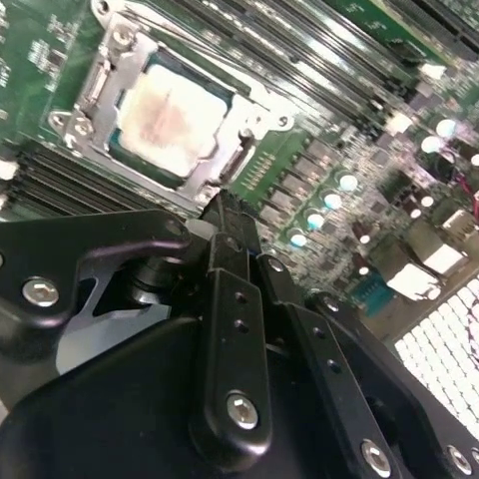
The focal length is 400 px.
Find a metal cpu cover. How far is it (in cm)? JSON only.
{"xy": [185, 125], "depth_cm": 18.4}
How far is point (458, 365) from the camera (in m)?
0.182
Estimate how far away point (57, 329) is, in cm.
6.8
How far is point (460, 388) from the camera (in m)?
0.176
